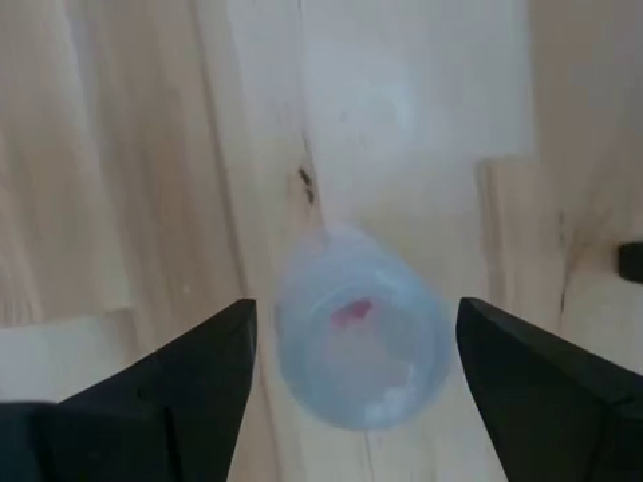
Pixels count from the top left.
The spot at pixel (24, 396) sits 134 mm from the camera.
The estimated depth of the spot at pixel (367, 76) from the camera is 130 mm.
The distance between the lens and the spot at pixel (77, 85) is 123 mm.
The spot at pixel (401, 194) sits 136 mm from the camera.
The distance from the camera to the spot at pixel (438, 297) is 142 mm.
From the lens, the spot at pixel (402, 366) is about 140 mm away.
